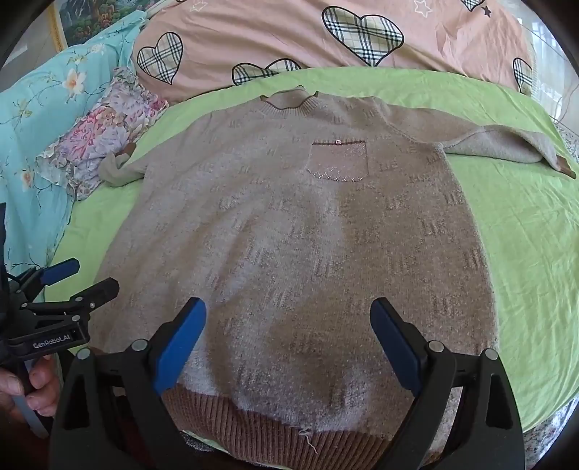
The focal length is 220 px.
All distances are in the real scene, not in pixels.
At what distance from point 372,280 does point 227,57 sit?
624 mm

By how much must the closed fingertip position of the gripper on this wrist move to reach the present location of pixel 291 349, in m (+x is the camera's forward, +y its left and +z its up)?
(0.012, -0.001, -0.040)

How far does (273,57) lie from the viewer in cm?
43.0

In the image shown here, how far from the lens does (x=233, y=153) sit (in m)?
0.29

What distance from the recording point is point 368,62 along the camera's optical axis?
0.40 metres

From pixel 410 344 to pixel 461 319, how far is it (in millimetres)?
85

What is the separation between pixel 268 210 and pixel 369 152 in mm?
151

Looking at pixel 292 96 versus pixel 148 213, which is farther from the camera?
pixel 292 96

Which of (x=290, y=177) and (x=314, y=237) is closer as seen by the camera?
(x=314, y=237)

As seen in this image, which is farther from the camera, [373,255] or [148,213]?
[148,213]

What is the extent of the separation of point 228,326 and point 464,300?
178mm

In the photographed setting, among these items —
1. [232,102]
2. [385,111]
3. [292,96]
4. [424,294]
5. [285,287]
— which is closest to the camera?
[424,294]

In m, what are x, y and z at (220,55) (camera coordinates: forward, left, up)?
(0.427, 0.179, 0.489)

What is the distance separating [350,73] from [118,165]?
2.069 ft

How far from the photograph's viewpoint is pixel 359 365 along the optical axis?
0.399 ft

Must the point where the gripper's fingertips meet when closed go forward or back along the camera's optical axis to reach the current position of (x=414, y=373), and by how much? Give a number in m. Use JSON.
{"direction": "back", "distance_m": 0.067}

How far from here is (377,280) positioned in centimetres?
15.9

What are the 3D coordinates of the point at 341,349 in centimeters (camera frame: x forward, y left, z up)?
(13.3, -3.6, -7.4)

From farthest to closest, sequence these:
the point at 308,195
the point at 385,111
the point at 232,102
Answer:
the point at 232,102 > the point at 385,111 > the point at 308,195

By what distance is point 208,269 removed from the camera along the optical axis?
0.625 feet

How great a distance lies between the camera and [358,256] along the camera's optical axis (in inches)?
7.14

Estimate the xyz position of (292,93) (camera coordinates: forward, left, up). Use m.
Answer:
(0.362, -0.010, 0.278)

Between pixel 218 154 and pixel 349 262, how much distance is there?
0.24 m

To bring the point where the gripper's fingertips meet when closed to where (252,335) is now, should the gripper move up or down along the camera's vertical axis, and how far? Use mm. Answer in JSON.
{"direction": "down", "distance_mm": 35}

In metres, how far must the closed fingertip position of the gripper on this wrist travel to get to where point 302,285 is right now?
0.05

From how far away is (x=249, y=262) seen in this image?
0.626 ft

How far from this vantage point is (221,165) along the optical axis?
0.942 feet
